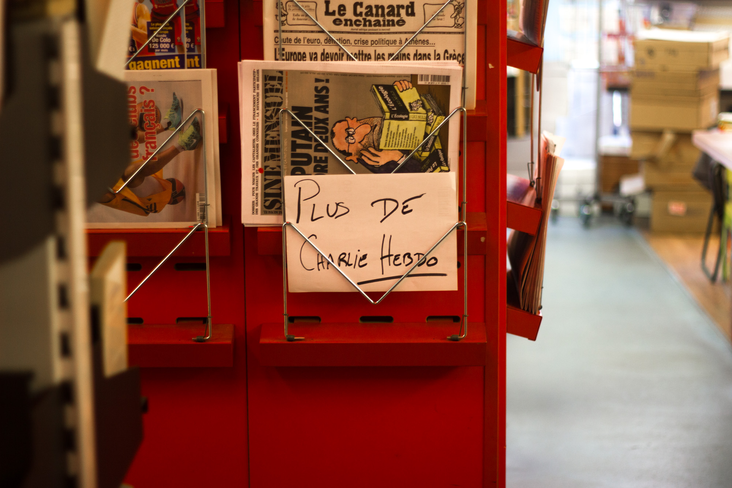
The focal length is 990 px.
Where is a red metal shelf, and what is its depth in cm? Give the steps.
Location: (369, 346)
Endpoints: (257, 348), (484, 343)
Apparent span = sqrt((484 - 257)**2 + (348 - 343)**2) = 227 px
True span ~ 37.4 cm
Depth = focal length * true span / apparent span = 990 * 37.4 / 227 = 163.1 cm
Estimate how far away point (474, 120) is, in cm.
162.5
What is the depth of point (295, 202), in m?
1.610
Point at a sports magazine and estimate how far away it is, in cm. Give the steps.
Location: (173, 157)
Endpoints: (147, 226), (188, 70)
Apparent span = sqrt((188 - 147)**2 + (226 - 70)**2) = 161 px
True span ~ 27.1 cm
Depth = focal length * true span / apparent span = 990 * 27.1 / 161 = 166.6 cm
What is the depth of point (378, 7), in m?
1.617
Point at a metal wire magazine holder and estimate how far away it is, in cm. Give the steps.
Location: (343, 274)
Endpoints: (282, 230), (466, 226)
Apparent span = sqrt((466 - 282)**2 + (230 - 226)**2) = 184 px
True span ~ 30.6 cm
Depth = focal length * true span / apparent span = 990 * 30.6 / 184 = 164.6 cm
